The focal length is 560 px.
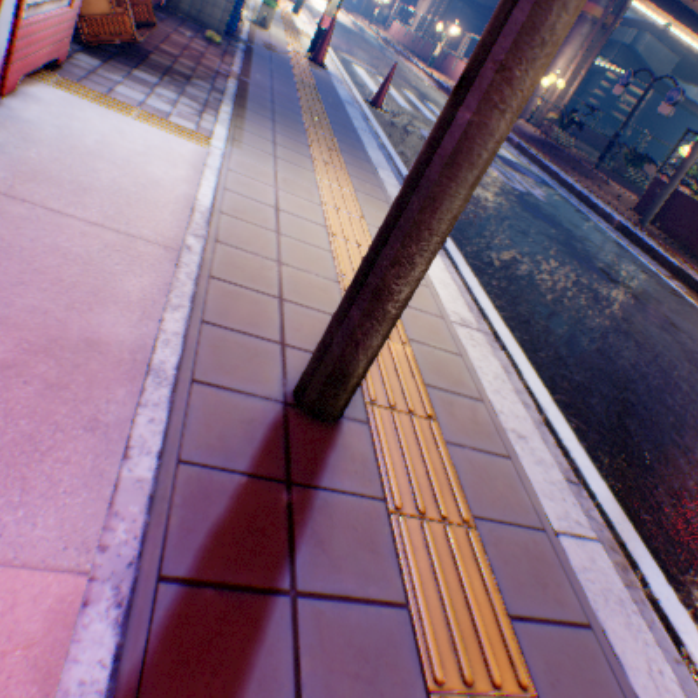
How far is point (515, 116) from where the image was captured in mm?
1473

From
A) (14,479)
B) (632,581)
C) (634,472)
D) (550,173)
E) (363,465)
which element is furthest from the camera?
(550,173)

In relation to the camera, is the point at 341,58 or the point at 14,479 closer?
the point at 14,479

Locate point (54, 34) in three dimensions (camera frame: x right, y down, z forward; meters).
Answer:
(-1.74, -1.88, 3.21)

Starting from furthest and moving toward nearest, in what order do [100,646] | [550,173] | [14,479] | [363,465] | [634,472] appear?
[550,173], [634,472], [363,465], [14,479], [100,646]

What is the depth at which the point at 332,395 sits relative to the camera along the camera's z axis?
6.52 feet

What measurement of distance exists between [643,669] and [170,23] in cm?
756

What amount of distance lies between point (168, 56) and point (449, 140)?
4821 millimetres

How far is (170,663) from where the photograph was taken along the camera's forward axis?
126cm

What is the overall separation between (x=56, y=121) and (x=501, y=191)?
7.08m

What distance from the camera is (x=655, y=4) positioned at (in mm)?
20204

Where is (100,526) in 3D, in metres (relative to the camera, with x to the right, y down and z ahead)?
(-0.58, 0.40, 1.42)

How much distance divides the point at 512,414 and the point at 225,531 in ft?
5.18

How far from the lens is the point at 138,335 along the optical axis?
6.48 ft

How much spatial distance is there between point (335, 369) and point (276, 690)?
0.91m

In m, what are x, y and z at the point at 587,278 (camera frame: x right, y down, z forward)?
(2.87, -0.87, 6.47)

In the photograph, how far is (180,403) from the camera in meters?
1.82

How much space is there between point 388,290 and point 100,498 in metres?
0.95

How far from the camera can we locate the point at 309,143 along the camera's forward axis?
16.1 ft

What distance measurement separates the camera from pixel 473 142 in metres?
1.48

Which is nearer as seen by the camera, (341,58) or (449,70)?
(341,58)

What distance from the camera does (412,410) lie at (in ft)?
7.63

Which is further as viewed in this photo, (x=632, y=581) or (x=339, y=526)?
(x=632, y=581)
